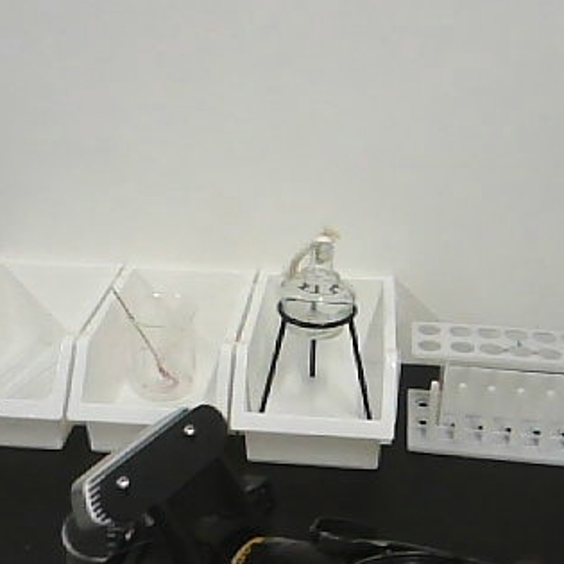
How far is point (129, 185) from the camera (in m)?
0.991
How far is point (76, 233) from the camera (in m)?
1.024
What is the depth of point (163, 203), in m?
0.996
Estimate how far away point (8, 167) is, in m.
0.999
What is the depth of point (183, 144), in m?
0.963
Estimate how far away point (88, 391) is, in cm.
85.7
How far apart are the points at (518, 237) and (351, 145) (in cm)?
20.8
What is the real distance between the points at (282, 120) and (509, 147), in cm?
24.1
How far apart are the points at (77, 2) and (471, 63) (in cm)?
41.3
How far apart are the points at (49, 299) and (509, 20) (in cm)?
59.8
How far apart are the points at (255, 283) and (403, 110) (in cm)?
25.2
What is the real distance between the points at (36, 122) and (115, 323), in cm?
24.2
